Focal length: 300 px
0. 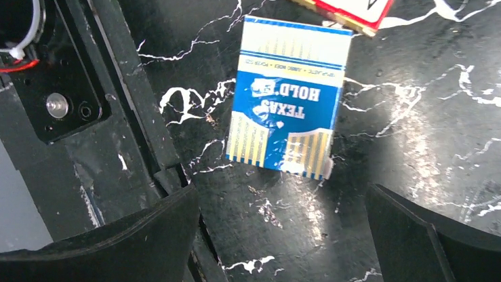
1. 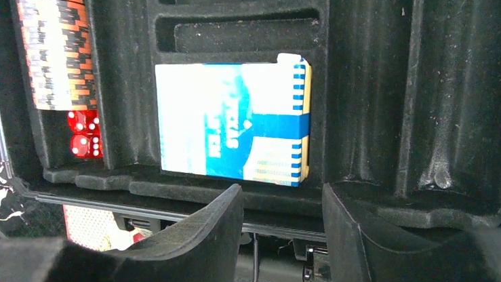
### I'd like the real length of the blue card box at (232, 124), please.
around 3.6 inches

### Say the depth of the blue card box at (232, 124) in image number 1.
around 6.6 inches

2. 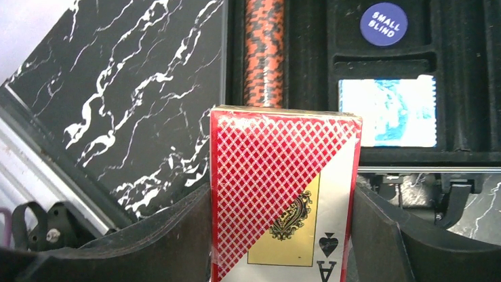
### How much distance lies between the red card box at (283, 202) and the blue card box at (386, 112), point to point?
around 7.4 inches

